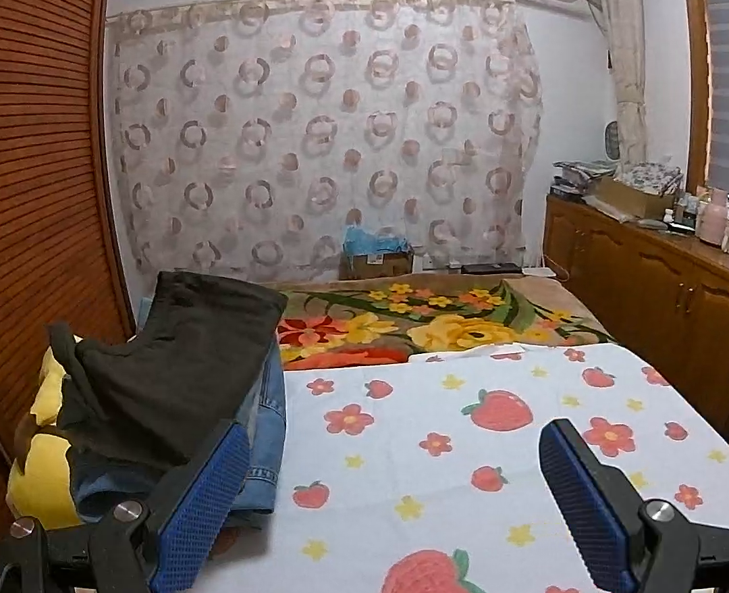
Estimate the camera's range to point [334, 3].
1.699 metres

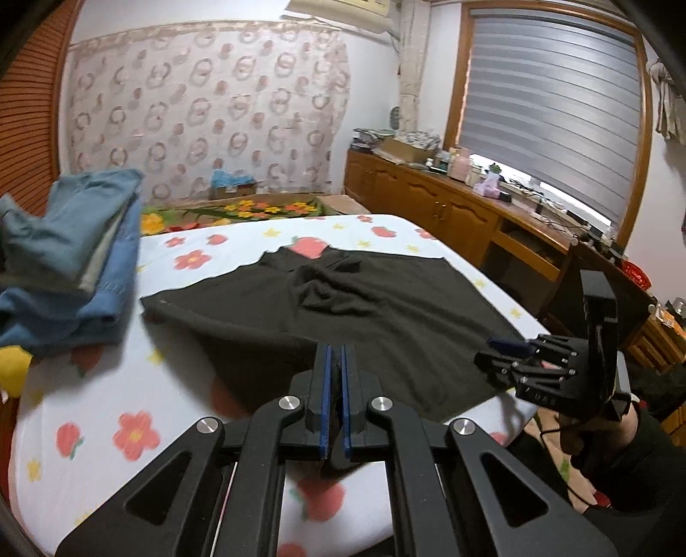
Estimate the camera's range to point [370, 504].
0.130 metres

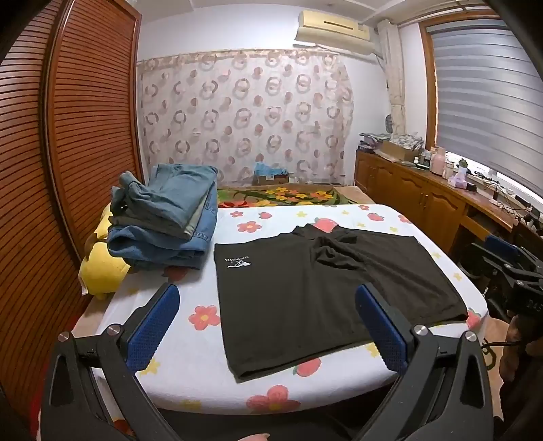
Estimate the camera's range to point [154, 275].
0.320 metres

